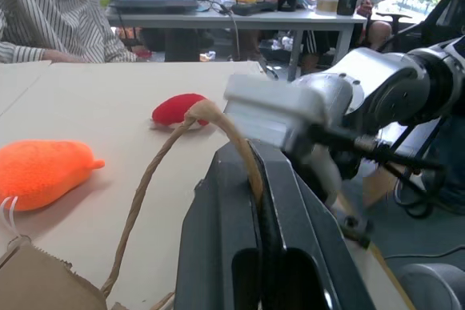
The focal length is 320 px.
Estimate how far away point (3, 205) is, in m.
0.28
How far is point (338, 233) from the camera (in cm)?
6.3
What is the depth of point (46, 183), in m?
0.29
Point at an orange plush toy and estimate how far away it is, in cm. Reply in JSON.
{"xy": [30, 173], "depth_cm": 28.5}
